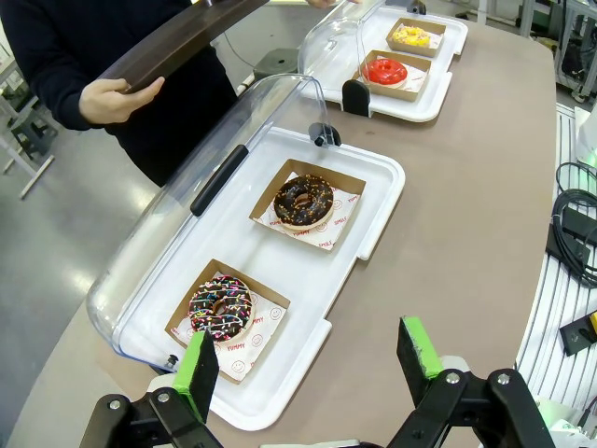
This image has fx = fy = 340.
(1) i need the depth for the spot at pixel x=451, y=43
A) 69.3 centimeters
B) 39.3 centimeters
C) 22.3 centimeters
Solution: A) 69.3 centimeters
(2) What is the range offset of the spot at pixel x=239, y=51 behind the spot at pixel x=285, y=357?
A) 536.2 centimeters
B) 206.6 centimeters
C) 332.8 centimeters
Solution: B) 206.6 centimeters
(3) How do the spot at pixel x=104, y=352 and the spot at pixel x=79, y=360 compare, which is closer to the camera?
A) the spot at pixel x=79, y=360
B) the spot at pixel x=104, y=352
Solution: B) the spot at pixel x=104, y=352
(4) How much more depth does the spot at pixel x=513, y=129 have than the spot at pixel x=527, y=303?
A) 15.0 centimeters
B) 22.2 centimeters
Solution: A) 15.0 centimeters
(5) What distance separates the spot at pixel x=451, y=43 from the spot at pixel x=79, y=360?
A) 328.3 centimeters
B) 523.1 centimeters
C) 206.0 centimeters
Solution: C) 206.0 centimeters
